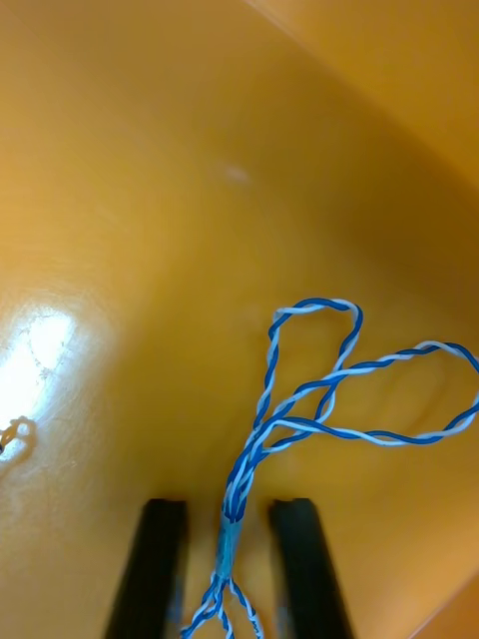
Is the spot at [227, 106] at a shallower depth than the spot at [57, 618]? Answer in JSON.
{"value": true}
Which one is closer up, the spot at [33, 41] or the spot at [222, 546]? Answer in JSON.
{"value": "spot at [33, 41]"}
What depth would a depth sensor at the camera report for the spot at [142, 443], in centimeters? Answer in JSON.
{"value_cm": 9.6}
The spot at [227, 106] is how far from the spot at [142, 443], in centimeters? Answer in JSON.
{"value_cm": 7.7}
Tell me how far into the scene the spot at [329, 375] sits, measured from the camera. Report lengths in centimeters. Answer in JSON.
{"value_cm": 9.2}
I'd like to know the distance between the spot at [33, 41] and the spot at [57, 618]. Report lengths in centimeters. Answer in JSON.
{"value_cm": 14.2}
